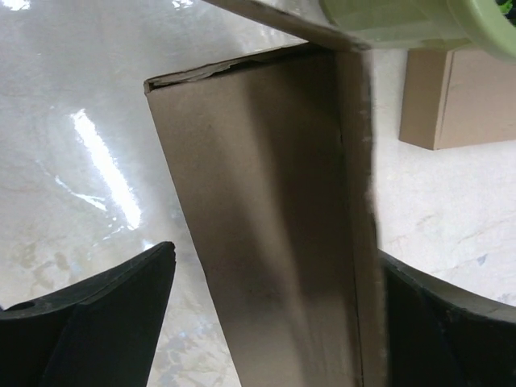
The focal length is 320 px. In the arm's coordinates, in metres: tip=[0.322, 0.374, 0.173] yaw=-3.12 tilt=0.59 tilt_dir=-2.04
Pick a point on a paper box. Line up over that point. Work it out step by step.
Paper box: pixel (266, 137)
Spot straight below the gripper: (261, 236)
Error right in the image ≈ -0.009 m
Error up in the image ≈ 0.052 m
Image right, in the arm's axes = (cos(yaw), sin(yaw)) = (cos(-3.12), sin(-3.12)) = (-1.000, -0.022)
Image up, in the arm's axes = (-sin(yaw), cos(yaw)) = (0.022, -1.000)
Move = error right · image right + error up · image up = -0.009 · (-1.000, -0.022) + 0.052 · (0.022, -1.000) = (0.010, -0.052) m
New position = tip + move = (0.322, 0.374) + (0.010, -0.052) = (0.332, 0.322) m
Length of the move = √(0.010² + (-0.052)²) = 0.053 m
Lined up before the move (within 0.02 m)? 0.053 ≥ 0.02, so no
